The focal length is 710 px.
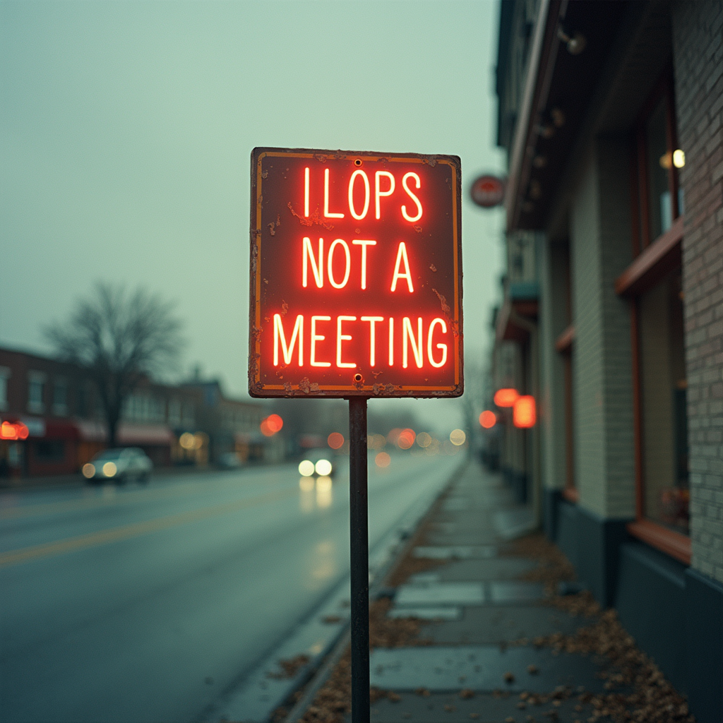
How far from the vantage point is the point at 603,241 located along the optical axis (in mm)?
7164

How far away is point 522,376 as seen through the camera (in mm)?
18891

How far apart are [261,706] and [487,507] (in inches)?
576

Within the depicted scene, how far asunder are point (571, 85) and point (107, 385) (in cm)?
4423

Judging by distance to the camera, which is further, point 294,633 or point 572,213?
point 572,213

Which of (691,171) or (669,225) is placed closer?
(691,171)

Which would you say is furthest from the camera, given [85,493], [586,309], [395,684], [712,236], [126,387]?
[126,387]

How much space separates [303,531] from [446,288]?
13042mm

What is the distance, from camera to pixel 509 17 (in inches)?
627

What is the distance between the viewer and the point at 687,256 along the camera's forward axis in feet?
15.1

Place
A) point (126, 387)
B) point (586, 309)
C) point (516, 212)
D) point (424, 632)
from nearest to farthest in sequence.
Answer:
point (424, 632) → point (586, 309) → point (516, 212) → point (126, 387)

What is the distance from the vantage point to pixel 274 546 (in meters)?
13.0

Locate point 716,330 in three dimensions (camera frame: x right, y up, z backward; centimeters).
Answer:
(205, 18, -406)

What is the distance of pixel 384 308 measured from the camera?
282cm

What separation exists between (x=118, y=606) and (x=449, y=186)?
23.4 feet

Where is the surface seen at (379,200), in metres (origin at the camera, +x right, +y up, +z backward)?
(0.07, 0.66, -2.89)

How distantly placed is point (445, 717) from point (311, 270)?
3248 mm

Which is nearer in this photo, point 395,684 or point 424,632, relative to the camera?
point 395,684

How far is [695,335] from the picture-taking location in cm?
442

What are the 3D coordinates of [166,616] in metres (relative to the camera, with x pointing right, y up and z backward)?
(-2.15, -2.82, -7.79)

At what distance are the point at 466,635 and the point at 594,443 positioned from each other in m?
2.46

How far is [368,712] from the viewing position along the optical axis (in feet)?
8.60

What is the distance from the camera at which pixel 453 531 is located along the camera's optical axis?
14.3 metres
